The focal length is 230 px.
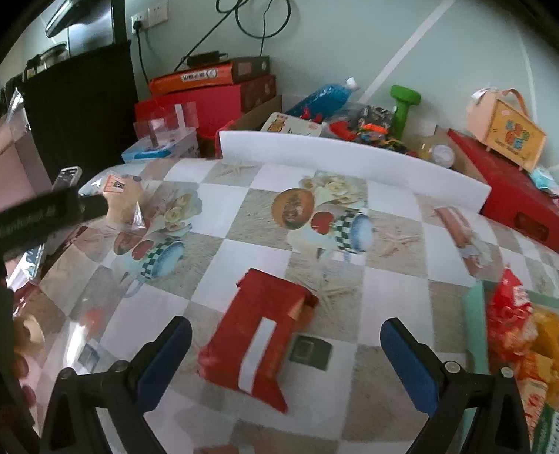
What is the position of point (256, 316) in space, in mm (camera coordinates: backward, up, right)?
(-121, -51, -13)

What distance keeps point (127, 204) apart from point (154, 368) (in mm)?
197

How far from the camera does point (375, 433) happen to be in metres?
0.08

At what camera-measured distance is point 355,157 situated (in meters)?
0.27

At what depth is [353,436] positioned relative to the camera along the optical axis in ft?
0.28

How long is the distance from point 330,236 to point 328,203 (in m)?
0.04

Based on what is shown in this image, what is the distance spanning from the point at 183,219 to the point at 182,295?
0.09 m

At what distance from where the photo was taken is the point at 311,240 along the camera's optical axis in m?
0.20

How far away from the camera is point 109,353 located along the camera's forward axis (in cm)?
11.6

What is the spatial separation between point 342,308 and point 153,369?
12.8cm

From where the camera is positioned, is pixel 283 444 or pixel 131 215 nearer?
pixel 283 444

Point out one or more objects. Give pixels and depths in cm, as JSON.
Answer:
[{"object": "green dumbbell", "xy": [404, 111], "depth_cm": 41.6}, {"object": "red snack packet", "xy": [258, 338], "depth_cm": 11.2}, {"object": "wrapped bun", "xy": [126, 203], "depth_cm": 20.2}, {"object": "white foam board", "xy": [354, 164], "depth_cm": 27.5}]

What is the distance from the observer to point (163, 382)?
65 mm

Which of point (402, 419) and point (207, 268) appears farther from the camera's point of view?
point (207, 268)

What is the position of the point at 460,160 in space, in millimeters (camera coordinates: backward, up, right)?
(-316, 138, 338)

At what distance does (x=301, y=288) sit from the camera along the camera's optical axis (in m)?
0.14

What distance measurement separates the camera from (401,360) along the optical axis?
0.07 m

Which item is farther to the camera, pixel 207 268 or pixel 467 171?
pixel 467 171
